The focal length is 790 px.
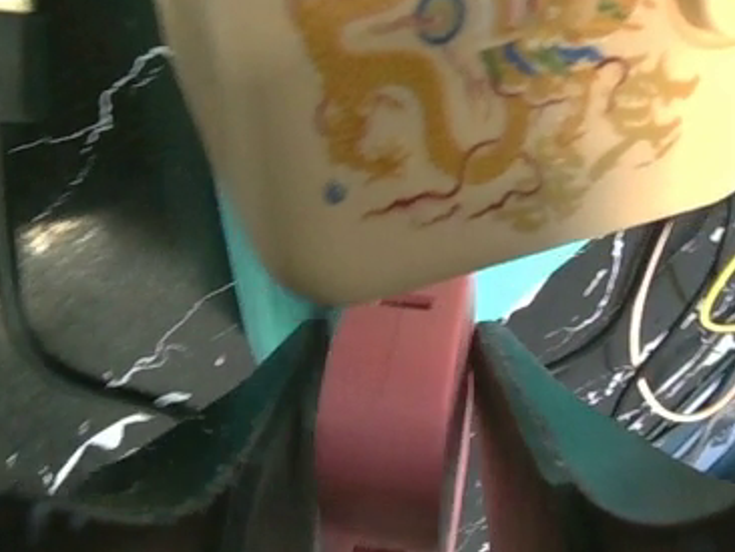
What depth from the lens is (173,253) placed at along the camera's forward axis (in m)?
0.163

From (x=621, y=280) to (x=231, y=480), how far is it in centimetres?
20.4

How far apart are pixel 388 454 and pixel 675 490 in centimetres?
5.1

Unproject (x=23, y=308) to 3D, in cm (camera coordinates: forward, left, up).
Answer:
(15.2, 6.5, -0.6)

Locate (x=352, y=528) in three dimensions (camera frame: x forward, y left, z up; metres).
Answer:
(0.122, 0.002, -0.038)

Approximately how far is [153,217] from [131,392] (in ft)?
0.144

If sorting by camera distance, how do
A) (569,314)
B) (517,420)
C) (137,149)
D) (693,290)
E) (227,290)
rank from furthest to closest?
1. (693,290)
2. (569,314)
3. (227,290)
4. (137,149)
5. (517,420)

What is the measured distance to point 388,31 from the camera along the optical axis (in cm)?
7.4

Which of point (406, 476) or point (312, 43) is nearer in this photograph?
point (312, 43)

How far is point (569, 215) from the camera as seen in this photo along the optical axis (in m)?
0.088

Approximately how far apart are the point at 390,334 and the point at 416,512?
2.7 centimetres

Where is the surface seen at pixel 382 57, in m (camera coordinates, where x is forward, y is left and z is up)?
(0.075, -0.001, 0.021)

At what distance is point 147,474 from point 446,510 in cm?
6.2

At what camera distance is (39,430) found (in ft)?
0.557

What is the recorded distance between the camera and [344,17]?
72 mm

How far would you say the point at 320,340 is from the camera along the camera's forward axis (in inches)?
5.44

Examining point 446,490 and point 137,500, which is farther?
point 446,490

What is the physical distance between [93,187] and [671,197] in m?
0.103

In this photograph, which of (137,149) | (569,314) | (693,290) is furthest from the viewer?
(693,290)

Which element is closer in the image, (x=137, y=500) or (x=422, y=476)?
(x=137, y=500)

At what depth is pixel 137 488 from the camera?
74 millimetres

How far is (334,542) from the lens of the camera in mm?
125

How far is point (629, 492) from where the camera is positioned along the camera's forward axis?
6.9 cm
